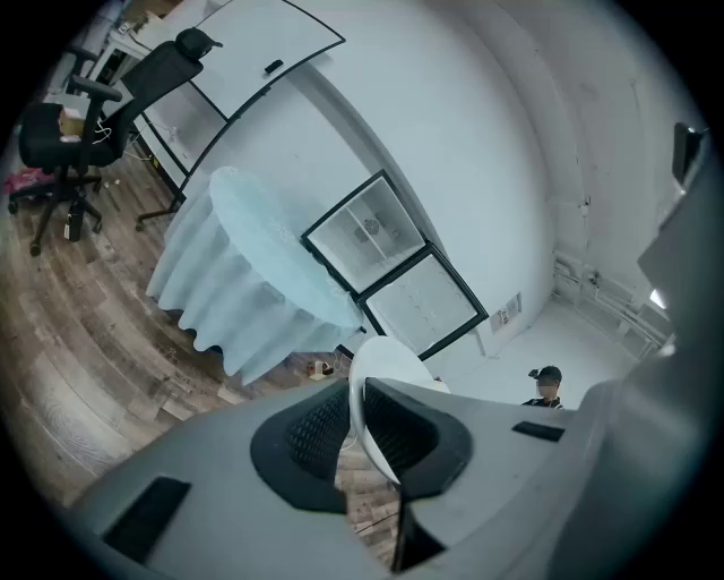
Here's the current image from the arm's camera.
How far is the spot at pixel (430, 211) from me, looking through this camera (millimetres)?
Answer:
1133
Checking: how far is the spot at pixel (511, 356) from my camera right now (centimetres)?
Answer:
180.3
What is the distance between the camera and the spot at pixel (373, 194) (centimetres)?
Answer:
81.6
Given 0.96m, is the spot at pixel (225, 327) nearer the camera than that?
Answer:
yes
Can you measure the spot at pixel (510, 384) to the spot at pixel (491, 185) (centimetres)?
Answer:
229.8
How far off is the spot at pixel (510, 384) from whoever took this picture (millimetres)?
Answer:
1598
